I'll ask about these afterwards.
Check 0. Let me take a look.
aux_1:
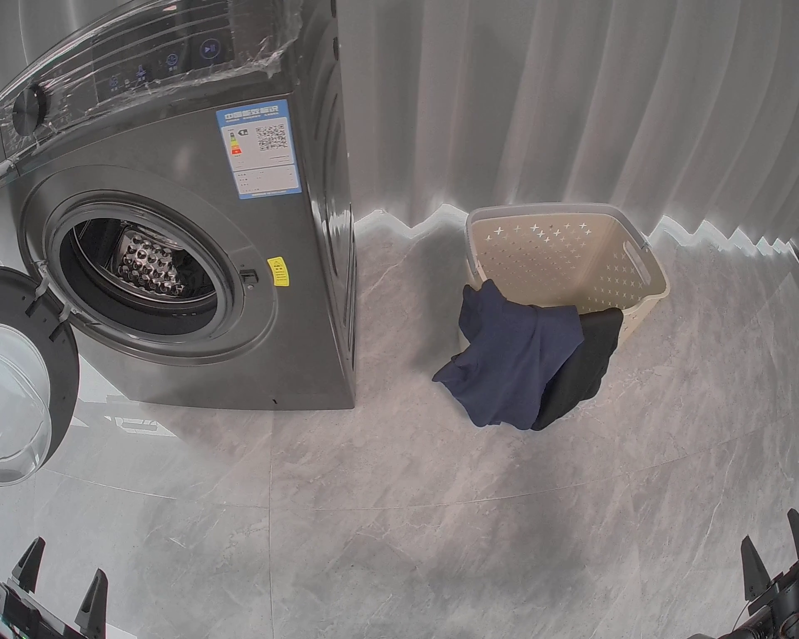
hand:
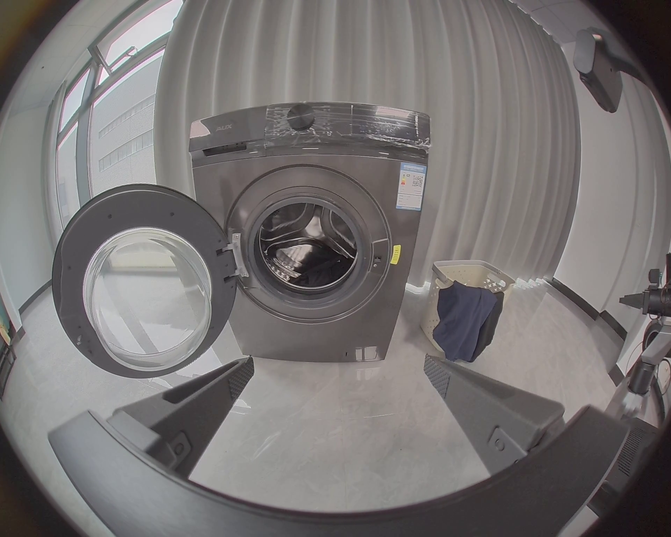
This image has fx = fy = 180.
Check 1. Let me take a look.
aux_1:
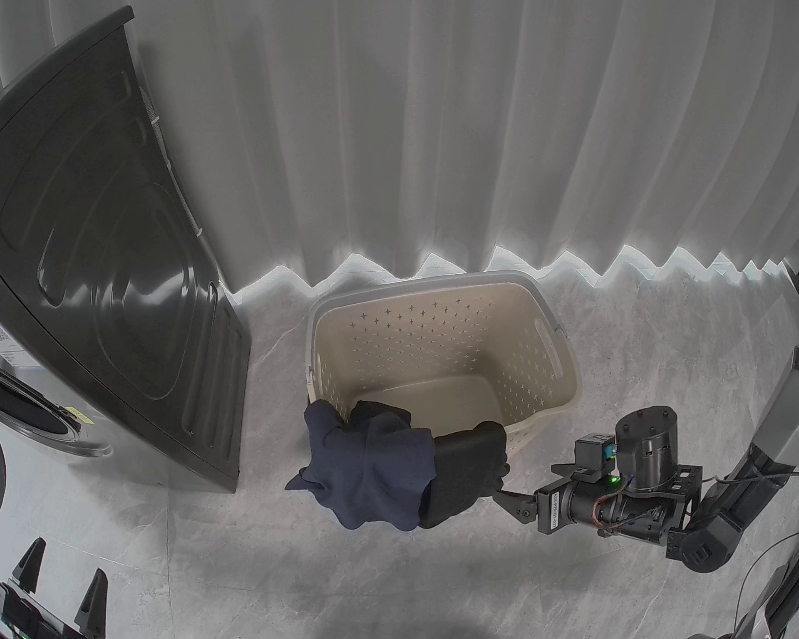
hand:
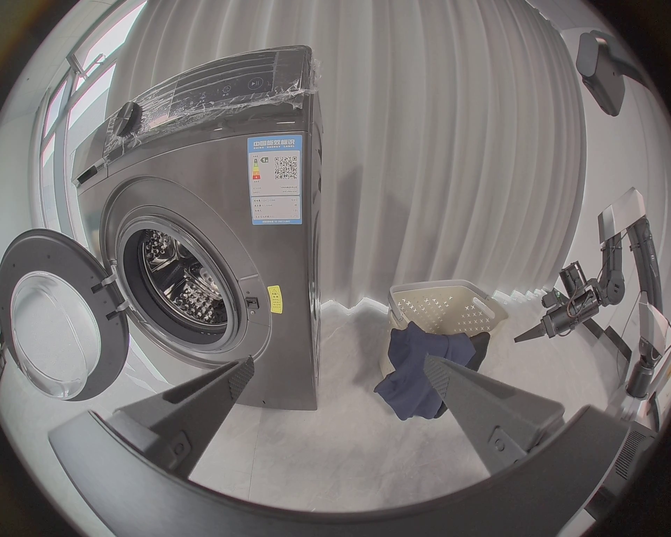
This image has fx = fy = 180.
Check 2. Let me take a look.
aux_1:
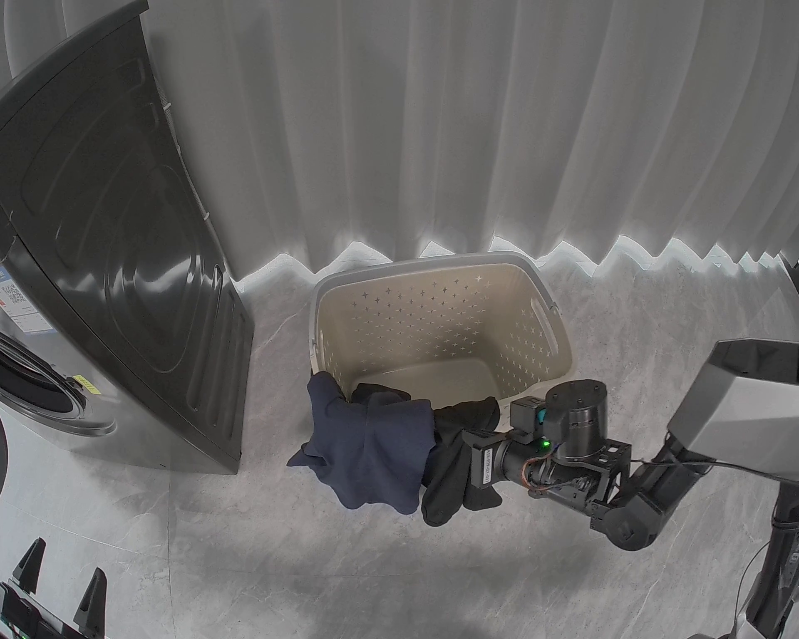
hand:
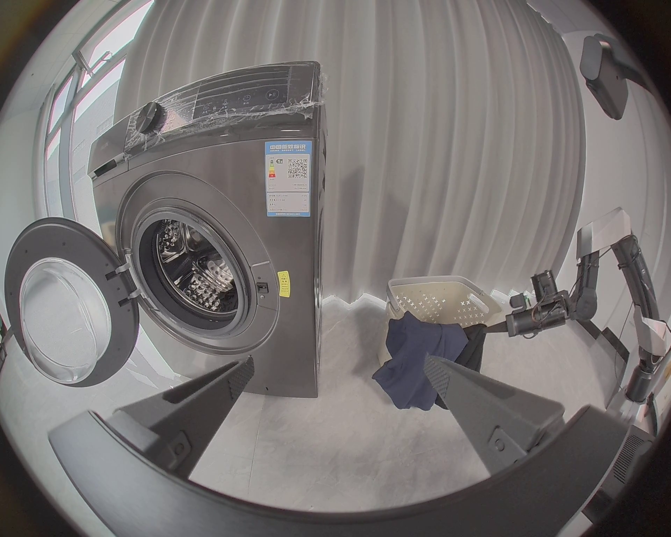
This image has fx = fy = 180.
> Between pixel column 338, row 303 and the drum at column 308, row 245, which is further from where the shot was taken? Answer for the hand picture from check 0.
drum at column 308, row 245
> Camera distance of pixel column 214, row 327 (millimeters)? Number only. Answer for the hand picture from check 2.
401
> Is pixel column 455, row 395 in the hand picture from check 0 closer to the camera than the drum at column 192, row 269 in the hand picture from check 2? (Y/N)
Y.
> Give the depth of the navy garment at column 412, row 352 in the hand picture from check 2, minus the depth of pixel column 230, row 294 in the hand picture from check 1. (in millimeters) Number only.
129
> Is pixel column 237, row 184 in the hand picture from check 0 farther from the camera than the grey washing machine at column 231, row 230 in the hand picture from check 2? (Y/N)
Y.
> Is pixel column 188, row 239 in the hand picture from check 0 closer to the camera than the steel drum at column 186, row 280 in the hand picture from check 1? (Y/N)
Y.
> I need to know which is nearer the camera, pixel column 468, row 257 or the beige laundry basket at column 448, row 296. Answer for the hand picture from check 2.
beige laundry basket at column 448, row 296
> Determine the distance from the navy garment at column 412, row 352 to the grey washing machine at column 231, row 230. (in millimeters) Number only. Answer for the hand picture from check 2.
478
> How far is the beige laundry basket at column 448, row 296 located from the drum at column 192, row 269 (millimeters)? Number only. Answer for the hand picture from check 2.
1064
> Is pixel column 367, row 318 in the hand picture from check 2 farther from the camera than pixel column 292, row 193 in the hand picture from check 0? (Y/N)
Y.
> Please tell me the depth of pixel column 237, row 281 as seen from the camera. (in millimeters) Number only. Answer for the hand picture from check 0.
503
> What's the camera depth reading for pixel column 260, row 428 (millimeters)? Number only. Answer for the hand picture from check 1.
431
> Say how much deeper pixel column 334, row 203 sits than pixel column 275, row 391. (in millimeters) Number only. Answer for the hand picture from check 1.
377
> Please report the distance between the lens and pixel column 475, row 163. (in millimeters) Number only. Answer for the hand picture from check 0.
802
